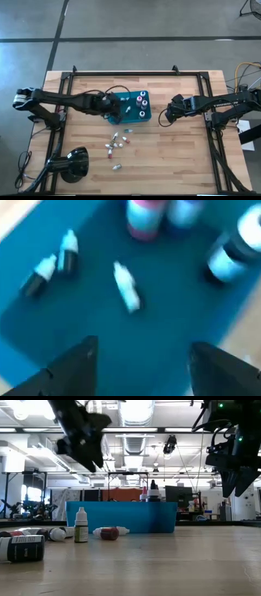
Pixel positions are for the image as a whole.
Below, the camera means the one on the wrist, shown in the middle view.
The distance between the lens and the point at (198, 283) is 11.4 inches.
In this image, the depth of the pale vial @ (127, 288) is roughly 10.6 inches.
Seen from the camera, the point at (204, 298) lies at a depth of 11.2 inches.
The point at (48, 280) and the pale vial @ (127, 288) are 3.2 inches apart.
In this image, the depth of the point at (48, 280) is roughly 10.6 inches.
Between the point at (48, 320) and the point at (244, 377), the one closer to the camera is the point at (244, 377).
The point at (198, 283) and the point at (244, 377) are 8.8 inches apart.
